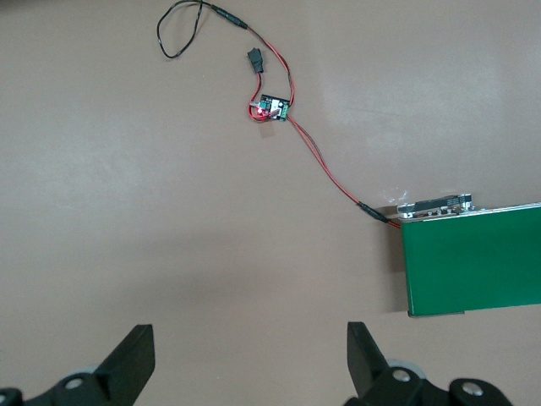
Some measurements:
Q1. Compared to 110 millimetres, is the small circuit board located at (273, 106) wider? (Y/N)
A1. N

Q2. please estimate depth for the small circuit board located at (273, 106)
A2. 54.4 centimetres

